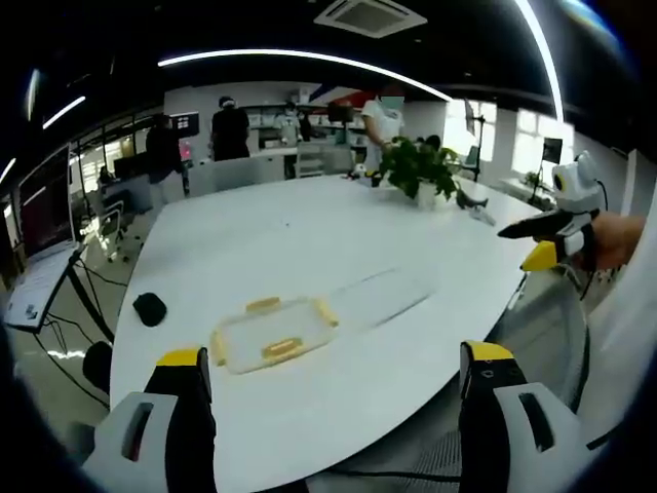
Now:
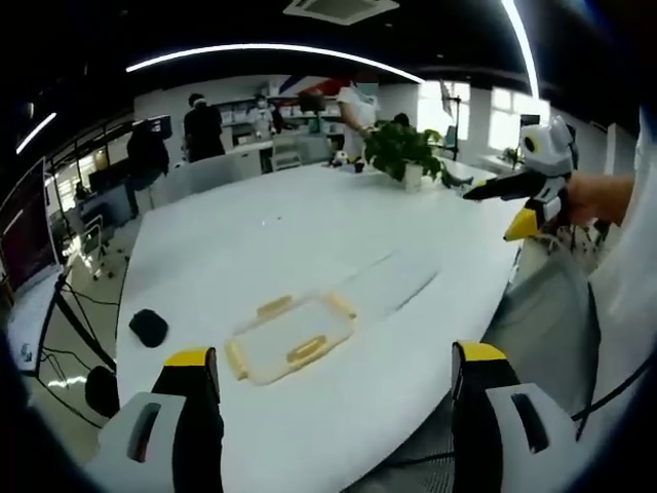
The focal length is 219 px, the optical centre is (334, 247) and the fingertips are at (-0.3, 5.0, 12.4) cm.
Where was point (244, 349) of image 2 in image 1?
[226, 340]
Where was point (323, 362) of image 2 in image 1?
[298, 362]
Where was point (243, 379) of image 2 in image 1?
[222, 366]
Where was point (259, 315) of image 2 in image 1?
[247, 311]
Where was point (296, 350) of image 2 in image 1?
[270, 347]
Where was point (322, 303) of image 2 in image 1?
[308, 309]
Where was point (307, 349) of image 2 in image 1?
[281, 348]
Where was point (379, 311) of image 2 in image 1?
[363, 323]
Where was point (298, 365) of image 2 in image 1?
[272, 361]
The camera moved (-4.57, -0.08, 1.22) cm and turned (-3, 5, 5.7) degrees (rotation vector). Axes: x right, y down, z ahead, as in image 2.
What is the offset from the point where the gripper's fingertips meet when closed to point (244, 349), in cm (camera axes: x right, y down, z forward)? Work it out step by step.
Same point in image 1: (226, 340)
Lens distortion: too large to triangulate
Depth: about 27.5 cm
Right of the camera: about -13.1 cm
Down from the camera: about 15.0 cm
From the fingertips = (right, down, depth) - fingertips = (-13.1, 15.0, 27.5) - (-0.3, 5.0, 12.4) = (-12.8, 10.0, 15.1) cm
Between the fingers? no
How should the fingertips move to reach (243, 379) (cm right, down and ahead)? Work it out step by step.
Same point in image 1: (222, 366)
Lens distortion: too large to triangulate
Depth: about 23.6 cm
Right of the camera: about -12.1 cm
Down from the camera: about 17.8 cm
From the fingertips = (right, down, depth) - fingertips = (-12.1, 17.8, 23.6) - (-0.3, 5.0, 12.4) = (-11.8, 12.8, 11.2) cm
Between the fingers? no
